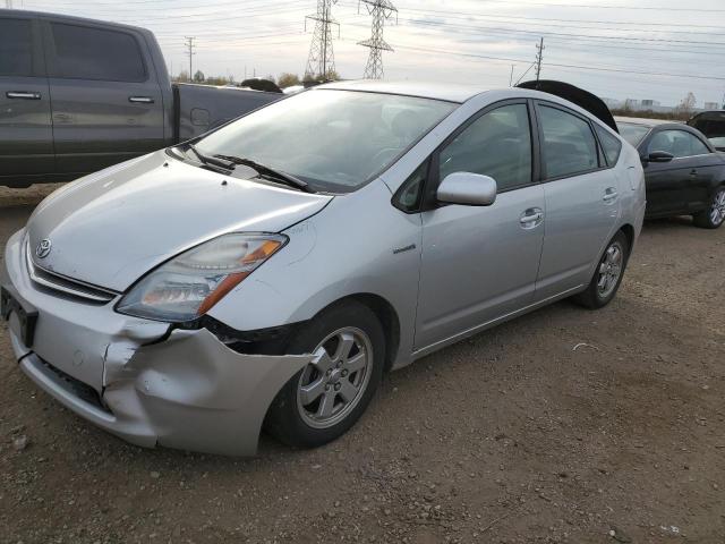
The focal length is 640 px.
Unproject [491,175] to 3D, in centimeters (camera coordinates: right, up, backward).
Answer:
(72, 54, -357)

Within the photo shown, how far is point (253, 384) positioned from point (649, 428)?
2.17 meters

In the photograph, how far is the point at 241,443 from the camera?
2.51 meters

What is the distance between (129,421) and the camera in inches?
93.2

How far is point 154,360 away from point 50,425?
2.98 feet

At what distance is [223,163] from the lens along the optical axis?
3297mm

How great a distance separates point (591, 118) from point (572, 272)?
1.18 metres

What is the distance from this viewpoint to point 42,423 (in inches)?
113

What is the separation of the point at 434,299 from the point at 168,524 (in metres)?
1.58

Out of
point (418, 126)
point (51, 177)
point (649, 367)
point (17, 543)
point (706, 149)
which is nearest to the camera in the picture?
point (17, 543)

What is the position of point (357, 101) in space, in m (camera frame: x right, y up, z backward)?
(-0.03, 0.98, -3.69)

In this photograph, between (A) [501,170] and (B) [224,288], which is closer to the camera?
(B) [224,288]

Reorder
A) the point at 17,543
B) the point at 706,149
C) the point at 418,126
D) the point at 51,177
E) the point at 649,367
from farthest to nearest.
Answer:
the point at 706,149 → the point at 51,177 → the point at 649,367 → the point at 418,126 → the point at 17,543

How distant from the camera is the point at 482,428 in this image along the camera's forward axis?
10.5 feet

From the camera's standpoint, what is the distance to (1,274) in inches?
115

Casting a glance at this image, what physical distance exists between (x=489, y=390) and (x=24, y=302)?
2383mm

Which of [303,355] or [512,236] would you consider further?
[512,236]

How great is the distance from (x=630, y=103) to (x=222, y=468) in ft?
171

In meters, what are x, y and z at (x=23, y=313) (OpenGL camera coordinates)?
(-1.36, -0.17, -2.57)

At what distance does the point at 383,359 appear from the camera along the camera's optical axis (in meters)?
3.05

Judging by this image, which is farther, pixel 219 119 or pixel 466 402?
pixel 219 119

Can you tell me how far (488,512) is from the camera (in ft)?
8.50

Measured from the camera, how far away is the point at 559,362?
13.4 feet
